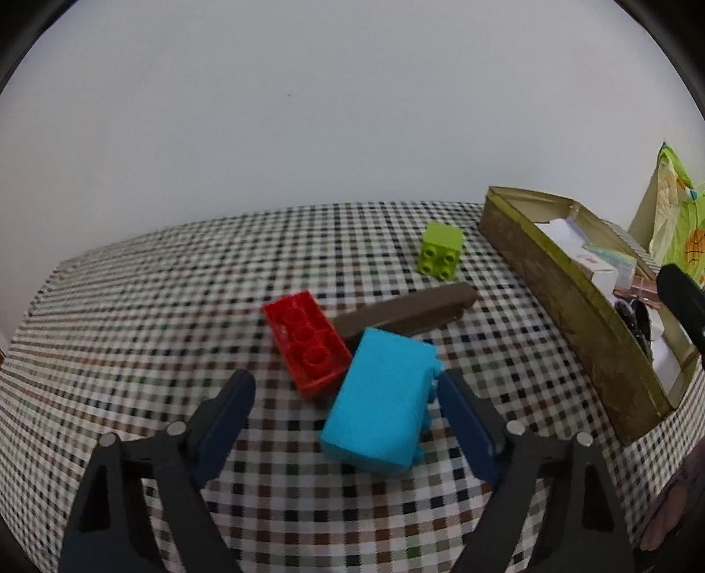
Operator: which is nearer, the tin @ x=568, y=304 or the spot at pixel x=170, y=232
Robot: The tin @ x=568, y=304
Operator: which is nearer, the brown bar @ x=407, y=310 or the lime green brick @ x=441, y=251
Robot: The brown bar
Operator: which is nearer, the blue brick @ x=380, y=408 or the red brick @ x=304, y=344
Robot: The blue brick
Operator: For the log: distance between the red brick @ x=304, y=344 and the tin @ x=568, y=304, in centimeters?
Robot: Approximately 18.1 cm
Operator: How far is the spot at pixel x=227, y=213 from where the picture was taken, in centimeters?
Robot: Approximately 31.3 cm
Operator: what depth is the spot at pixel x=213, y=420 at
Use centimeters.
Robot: Approximately 7.2 cm
